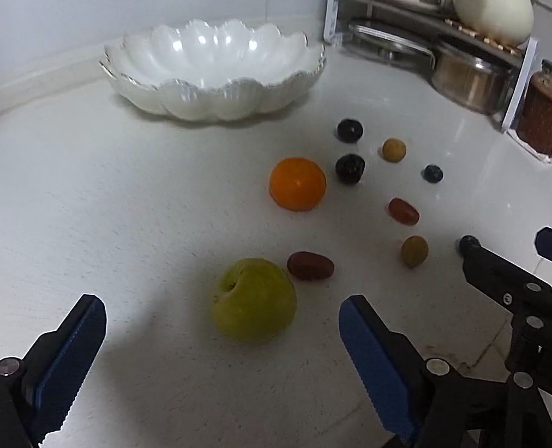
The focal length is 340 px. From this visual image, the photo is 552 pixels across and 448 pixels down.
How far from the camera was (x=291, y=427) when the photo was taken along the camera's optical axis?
16.1 cm

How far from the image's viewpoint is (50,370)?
63 mm

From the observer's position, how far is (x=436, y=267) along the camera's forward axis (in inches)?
9.83

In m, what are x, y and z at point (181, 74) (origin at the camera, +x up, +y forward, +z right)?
(0.219, 0.442, -0.132)

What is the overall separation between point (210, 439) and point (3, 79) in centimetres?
53.6

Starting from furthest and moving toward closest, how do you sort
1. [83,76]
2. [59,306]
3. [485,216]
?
1. [83,76]
2. [485,216]
3. [59,306]

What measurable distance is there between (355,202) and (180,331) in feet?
0.598

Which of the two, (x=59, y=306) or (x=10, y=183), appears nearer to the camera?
(x=59, y=306)

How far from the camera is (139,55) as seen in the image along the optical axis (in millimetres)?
408

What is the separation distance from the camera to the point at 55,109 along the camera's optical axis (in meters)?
0.371

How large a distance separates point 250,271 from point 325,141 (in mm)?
224

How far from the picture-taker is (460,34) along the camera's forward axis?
41.5 cm

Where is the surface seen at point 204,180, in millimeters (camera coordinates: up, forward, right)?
(39, 291, -63)

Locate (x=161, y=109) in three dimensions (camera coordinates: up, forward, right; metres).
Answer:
(0.121, 0.325, -0.119)

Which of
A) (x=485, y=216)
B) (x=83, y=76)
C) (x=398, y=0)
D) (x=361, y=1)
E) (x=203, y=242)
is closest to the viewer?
(x=203, y=242)

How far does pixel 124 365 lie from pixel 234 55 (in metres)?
0.461

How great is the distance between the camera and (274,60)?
1.495ft

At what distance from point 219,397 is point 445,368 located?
13.4cm

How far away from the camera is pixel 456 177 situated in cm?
34.2

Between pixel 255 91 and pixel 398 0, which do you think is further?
pixel 398 0

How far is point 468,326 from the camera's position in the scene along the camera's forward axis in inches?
8.37

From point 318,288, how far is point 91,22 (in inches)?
19.26

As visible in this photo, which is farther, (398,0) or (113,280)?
(398,0)
